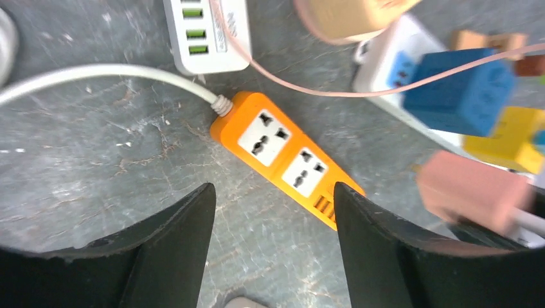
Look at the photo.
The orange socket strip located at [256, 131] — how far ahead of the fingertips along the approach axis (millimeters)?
Looks like 67 millimeters.
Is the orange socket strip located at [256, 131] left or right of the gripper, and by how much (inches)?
0.5 inches left or so.
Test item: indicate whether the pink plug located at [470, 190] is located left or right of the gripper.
Right!
